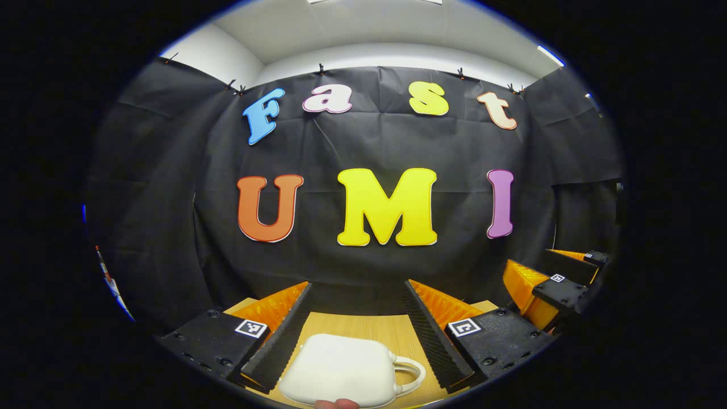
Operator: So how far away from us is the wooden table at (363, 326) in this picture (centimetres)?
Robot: 48.7
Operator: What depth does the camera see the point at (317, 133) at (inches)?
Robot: 24.1
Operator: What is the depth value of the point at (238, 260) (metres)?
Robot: 0.588
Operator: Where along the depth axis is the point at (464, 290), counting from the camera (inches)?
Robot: 21.6
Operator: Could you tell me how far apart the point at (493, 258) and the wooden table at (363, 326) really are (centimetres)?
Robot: 55.9
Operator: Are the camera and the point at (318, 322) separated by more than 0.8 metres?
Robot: No.
